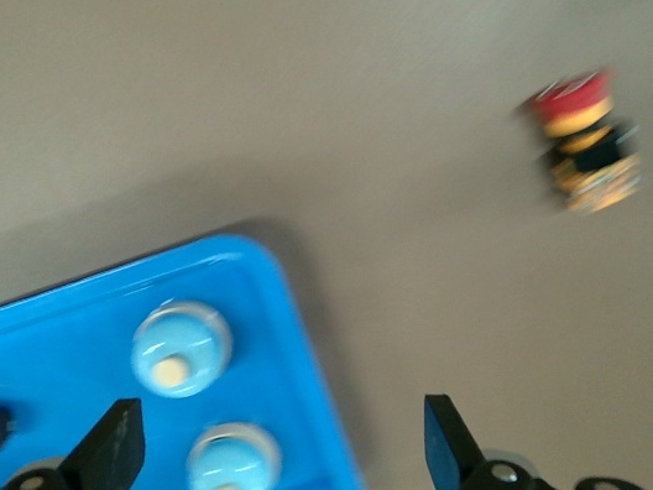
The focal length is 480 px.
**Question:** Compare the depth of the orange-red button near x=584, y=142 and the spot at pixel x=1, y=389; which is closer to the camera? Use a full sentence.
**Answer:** The nearer to the camera, of the orange-red button near x=584, y=142 and the spot at pixel x=1, y=389, is the orange-red button near x=584, y=142.

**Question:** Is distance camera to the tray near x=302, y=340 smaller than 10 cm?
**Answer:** no

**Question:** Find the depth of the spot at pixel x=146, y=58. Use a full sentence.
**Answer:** Looking through the camera, the spot at pixel x=146, y=58 is about 29.4 cm away.

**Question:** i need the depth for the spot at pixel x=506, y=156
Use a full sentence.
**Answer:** The range from the camera to the spot at pixel x=506, y=156 is 31.3 cm.

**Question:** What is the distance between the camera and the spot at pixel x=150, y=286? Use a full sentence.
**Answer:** Looking through the camera, the spot at pixel x=150, y=286 is about 33.2 cm away.

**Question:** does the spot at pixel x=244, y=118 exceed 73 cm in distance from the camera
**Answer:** no

